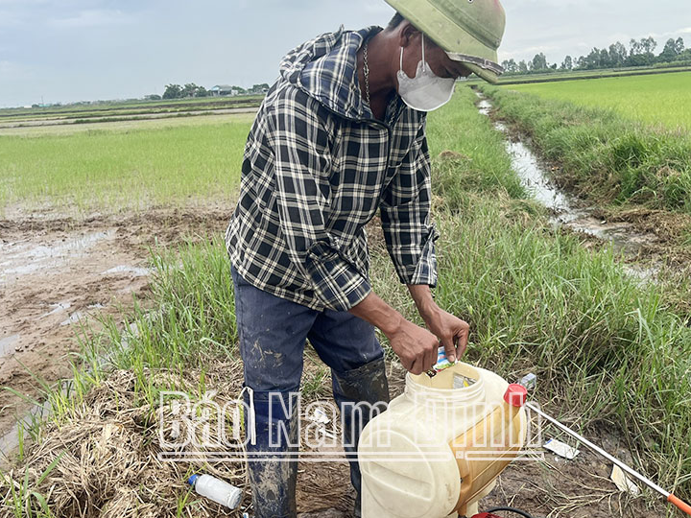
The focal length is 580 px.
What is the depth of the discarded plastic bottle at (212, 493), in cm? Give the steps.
Endpoints: (189, 477), (241, 501)
Physical size ≈ 17.5 cm
Size in pixels = √((241 - 189)² + (501 - 477)²) = 57 px
Depth = focal length × physical size / size in pixels = 580 × 17.5 / 57 = 178.1 cm
